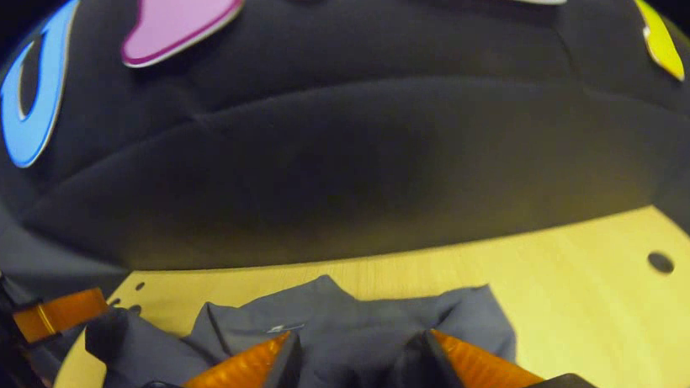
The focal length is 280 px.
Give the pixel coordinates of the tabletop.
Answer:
(590, 300)

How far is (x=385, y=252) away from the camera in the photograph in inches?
13.28

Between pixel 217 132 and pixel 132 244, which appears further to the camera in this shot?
pixel 132 244

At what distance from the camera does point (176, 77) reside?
0.572 feet

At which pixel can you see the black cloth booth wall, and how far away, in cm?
(354, 156), 23.6 cm

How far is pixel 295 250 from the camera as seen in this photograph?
337 mm

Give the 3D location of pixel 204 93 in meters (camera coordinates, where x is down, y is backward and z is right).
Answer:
(-0.098, -0.189, -0.116)

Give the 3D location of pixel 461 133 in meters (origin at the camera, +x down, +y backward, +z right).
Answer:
(-0.062, -0.214, 0.100)

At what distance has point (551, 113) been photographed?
0.617 ft

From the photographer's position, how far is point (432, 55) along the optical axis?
169 mm

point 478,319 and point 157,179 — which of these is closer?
point 478,319

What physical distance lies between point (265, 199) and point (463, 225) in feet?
0.744

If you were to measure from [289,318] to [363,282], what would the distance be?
100 mm

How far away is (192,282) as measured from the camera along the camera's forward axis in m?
0.369

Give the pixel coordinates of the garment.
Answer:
(346, 333)

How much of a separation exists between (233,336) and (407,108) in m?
0.305

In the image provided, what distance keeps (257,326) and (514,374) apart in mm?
260

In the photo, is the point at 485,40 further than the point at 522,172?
No

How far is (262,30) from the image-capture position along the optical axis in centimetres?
15.7

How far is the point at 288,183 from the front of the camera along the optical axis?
0.849 ft
